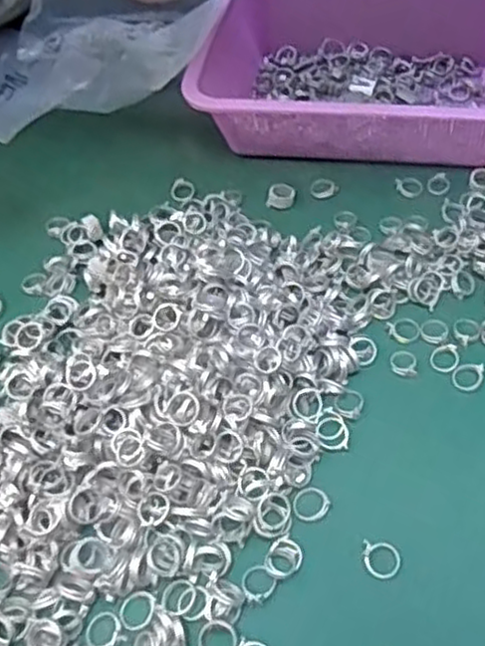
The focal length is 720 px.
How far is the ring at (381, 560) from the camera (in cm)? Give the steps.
Edge pixels: (361, 560), (402, 560)
Physical span ≈ 2.4 cm
Apparent span = 402 - 361 = 41 px
Distance from the camera = focal length × physical span / apparent span = 720 × 2.4 / 41 = 42.1 cm
